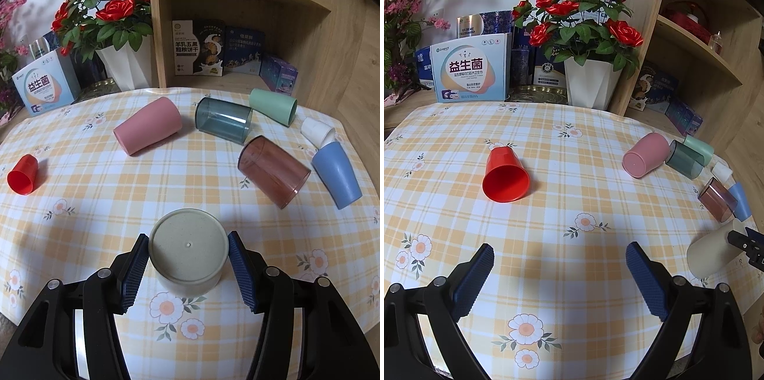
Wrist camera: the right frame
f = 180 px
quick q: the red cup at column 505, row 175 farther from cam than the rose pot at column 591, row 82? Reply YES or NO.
NO
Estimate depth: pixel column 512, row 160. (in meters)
0.228m
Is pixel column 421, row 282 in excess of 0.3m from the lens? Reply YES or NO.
NO
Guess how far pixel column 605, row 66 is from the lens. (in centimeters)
37.1cm
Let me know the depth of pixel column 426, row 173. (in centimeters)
24.3cm
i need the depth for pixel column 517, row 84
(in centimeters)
59.2cm
